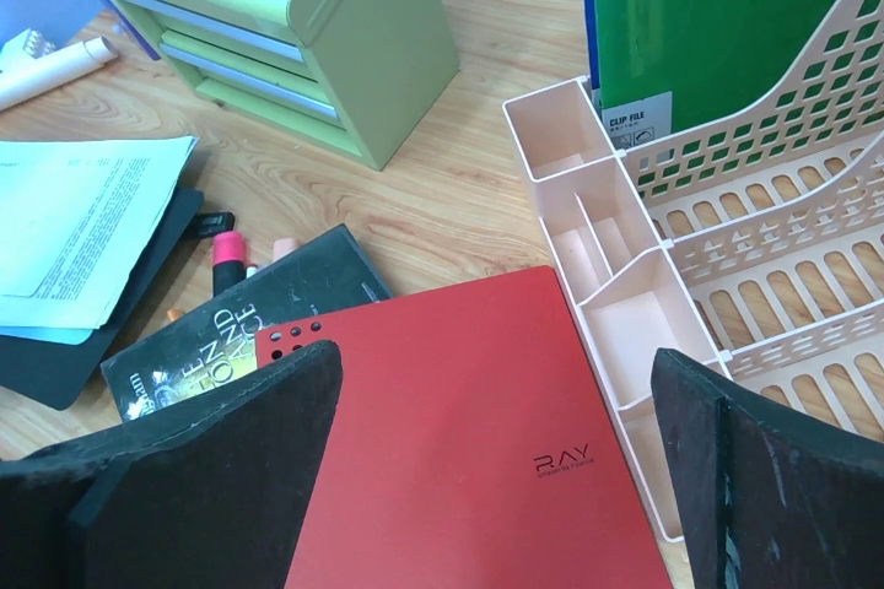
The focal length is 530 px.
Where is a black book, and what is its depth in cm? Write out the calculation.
Pixel: (197, 355)
Endpoints: (113, 396), (367, 259)
Span in the image = √((367 − 113)² + (396 − 259)²) = 289 px
True span ≈ 21.7 cm
Depth = focal length × true span / span in the image = 530 × 21.7 / 289 = 39.8 cm
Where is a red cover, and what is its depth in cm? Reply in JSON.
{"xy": [475, 496], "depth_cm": 34.3}
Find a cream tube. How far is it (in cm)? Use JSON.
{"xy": [52, 70], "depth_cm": 62.6}
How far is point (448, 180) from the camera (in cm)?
49.7
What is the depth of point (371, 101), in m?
0.463
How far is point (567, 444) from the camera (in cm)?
36.1
